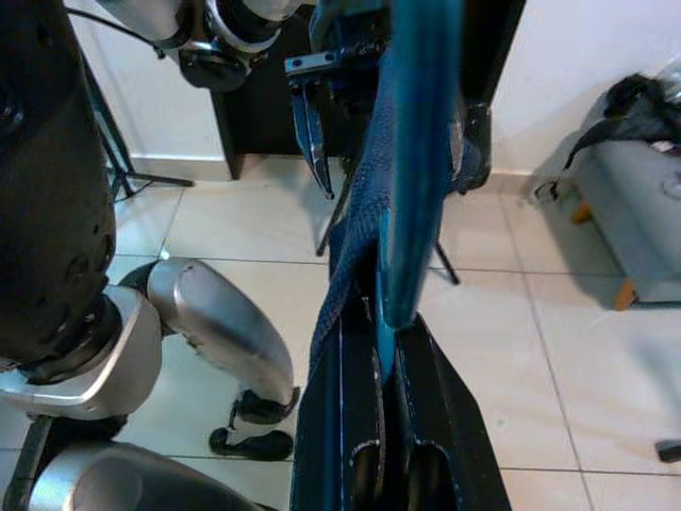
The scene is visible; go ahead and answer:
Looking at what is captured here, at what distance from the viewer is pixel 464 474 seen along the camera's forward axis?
0.06m

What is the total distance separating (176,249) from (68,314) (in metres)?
0.91

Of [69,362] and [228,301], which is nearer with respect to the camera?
[69,362]

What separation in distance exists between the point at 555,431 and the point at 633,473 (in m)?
0.17

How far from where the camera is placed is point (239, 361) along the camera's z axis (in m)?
0.55

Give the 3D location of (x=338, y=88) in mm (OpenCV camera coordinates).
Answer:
(0, -101, 276)

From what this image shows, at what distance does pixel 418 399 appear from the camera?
2.65 inches

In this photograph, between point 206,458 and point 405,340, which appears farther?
point 206,458

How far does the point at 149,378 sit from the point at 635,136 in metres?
1.13

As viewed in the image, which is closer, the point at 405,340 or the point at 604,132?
the point at 405,340

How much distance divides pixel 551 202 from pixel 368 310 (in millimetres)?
1373

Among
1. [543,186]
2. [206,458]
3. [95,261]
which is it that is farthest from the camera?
[543,186]

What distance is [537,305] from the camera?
1.08m

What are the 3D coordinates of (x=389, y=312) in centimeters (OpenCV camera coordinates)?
(0.9, 1.1, 7.2)

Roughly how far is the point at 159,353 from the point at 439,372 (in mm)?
408

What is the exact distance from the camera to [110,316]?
354mm

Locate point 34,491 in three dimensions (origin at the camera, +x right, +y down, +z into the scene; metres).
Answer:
(-0.226, 0.184, 0.316)

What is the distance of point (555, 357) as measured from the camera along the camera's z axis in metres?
1.01

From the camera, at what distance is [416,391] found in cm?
6.8

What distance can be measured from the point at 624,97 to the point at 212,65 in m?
1.05

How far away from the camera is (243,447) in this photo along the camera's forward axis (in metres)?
0.88

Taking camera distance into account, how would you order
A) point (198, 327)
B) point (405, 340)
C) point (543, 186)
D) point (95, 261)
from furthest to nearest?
point (543, 186)
point (198, 327)
point (95, 261)
point (405, 340)

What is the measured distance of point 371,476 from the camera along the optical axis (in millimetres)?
61
